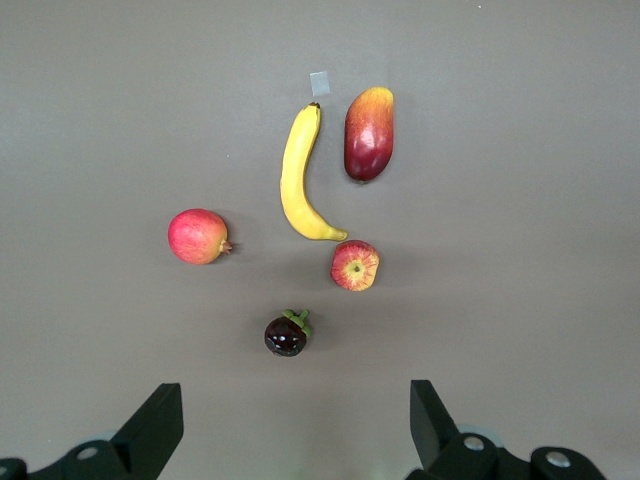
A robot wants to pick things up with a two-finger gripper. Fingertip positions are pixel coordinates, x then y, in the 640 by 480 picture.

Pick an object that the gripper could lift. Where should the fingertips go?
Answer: [[275, 187], [313, 178]]

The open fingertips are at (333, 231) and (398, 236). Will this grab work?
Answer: No

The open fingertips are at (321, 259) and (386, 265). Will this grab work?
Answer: Yes

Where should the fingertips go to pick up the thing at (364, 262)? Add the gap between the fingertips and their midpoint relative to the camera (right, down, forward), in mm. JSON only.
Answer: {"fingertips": [[322, 267], [385, 257]], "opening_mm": 87, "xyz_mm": [42, 26, 535]}

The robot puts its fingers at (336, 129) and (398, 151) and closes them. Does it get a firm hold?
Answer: Yes

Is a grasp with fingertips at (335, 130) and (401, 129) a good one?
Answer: Yes

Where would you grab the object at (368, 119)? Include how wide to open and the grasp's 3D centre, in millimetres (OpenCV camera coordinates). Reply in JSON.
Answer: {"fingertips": [[337, 134], [400, 135]], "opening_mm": 83, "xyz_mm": [60, -144, 510]}

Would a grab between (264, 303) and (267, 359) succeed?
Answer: No

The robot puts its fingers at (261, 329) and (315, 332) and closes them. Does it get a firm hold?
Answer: Yes

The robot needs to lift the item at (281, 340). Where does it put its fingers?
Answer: [[260, 324], [315, 340]]

